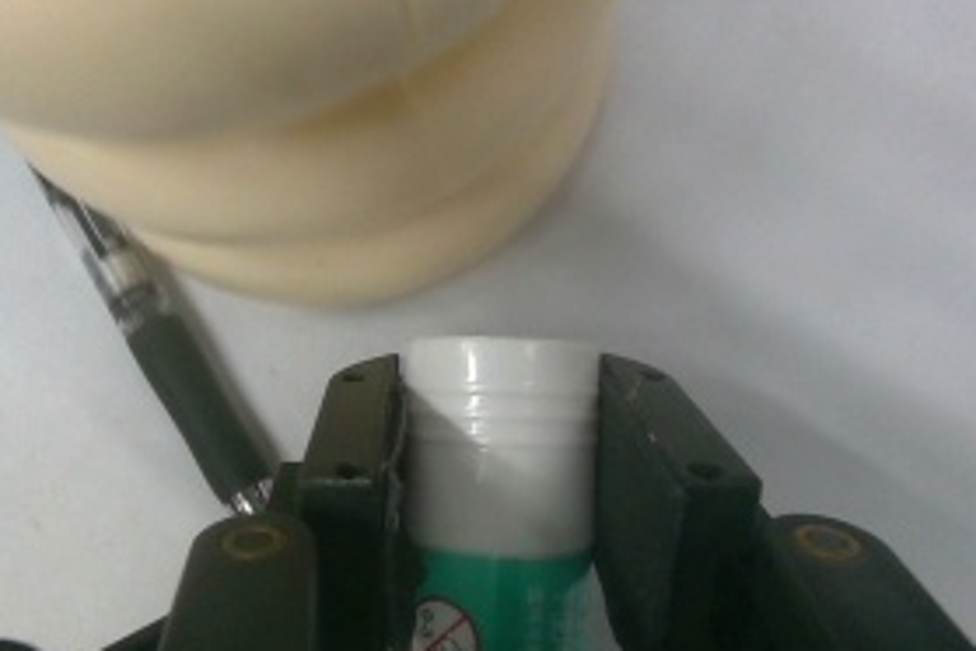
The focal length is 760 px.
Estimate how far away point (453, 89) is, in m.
0.086
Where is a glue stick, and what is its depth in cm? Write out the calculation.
Location: (498, 393)
Edge pixels: (426, 569), (587, 573)
Size in the image = √((587 − 426)² + (573 − 569)²) = 161 px
Real size ≈ 1.9 cm
Depth = focal length × real size ÷ size in the image = 760 × 1.9 ÷ 161 = 9.0 cm
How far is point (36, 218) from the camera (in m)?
0.166
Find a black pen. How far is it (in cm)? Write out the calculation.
Location: (148, 316)
Edge pixels: (134, 349), (186, 319)
Size in the image = √((186 − 134)² + (349 − 319)²) = 60 px
Real size ≈ 1.1 cm
Depth = focal length × real size ÷ size in the image = 760 × 1.1 ÷ 60 = 13.9 cm
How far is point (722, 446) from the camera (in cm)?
7.8
